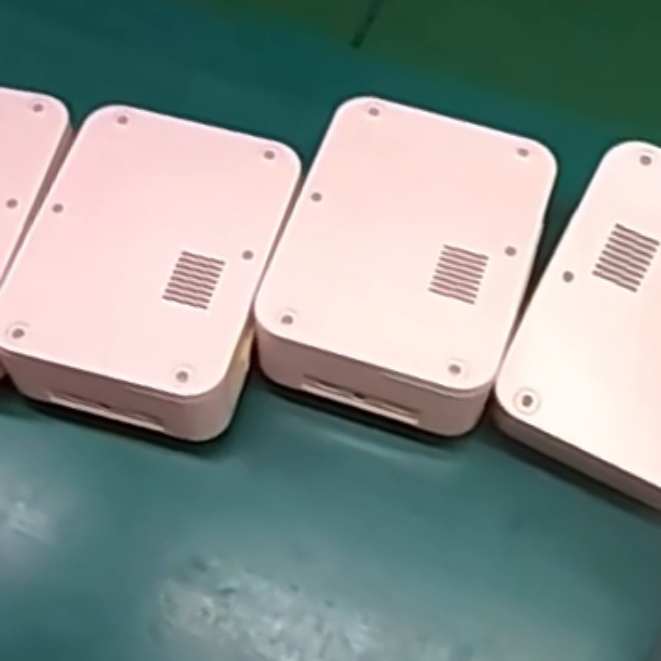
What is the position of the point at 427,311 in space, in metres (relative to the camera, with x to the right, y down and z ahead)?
(0.038, -0.008, 0.420)

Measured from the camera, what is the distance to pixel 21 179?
0.453 metres

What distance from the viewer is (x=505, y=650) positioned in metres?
0.429

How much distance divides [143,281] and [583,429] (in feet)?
0.595

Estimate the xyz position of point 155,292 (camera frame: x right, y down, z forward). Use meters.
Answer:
(-0.070, -0.015, 0.427)

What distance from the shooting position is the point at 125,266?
43.2 centimetres

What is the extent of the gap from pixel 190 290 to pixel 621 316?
0.557ft

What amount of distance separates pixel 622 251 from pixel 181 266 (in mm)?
176

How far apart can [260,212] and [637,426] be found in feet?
0.563

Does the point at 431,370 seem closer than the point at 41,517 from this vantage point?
Yes

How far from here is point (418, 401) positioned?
16.82 inches

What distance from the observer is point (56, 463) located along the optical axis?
462 mm

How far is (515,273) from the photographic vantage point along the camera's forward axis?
1.414 feet

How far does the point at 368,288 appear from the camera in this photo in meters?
0.426

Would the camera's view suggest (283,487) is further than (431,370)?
Yes

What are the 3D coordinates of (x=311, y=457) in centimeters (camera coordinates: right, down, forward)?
(-0.8, 5.4, 45.9)

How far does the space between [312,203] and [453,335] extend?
0.273 ft

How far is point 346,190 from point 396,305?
0.059 m

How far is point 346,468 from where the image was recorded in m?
0.456

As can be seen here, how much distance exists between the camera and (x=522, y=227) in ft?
1.448
